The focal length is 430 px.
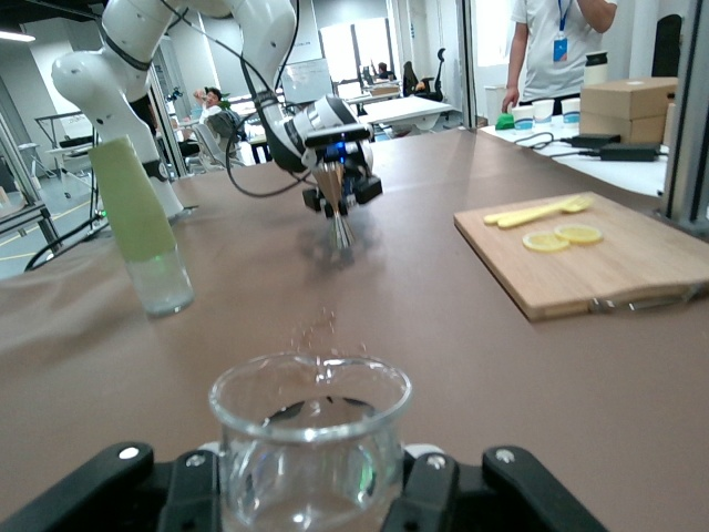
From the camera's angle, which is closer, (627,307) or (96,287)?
(627,307)

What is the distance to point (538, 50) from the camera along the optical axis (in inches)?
76.16

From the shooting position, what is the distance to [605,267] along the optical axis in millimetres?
483

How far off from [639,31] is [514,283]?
2.89m

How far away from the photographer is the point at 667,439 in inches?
11.39

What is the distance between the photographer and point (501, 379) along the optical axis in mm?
369

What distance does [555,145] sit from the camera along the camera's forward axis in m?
1.18

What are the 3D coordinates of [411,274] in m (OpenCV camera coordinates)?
(0.073, 0.009, 0.584)

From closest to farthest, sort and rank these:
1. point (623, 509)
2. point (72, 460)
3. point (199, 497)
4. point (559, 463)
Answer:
point (199, 497) < point (623, 509) < point (559, 463) < point (72, 460)

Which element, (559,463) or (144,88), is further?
(144,88)

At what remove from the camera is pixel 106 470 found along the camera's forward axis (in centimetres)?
9.6

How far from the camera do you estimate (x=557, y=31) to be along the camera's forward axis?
1852mm

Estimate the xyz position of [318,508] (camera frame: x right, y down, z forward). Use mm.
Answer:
(-11, 67, 118)

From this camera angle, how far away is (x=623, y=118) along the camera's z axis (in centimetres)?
103.8

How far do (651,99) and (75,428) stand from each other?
1.24 m

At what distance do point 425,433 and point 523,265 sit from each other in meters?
0.27

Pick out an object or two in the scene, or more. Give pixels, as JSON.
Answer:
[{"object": "beaker", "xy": [308, 438]}]

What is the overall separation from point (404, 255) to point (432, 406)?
322mm
